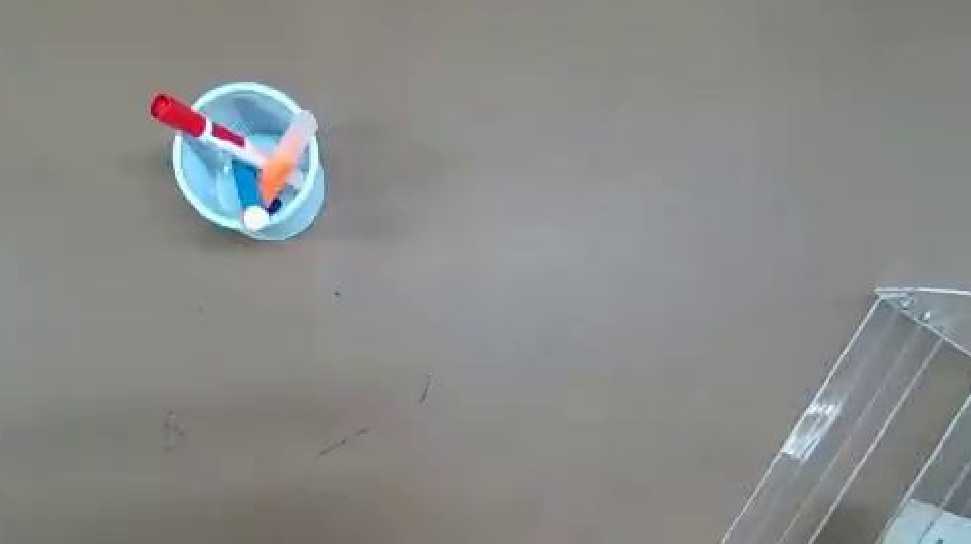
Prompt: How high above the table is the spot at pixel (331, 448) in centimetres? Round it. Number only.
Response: 0

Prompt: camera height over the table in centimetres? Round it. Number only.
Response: 58

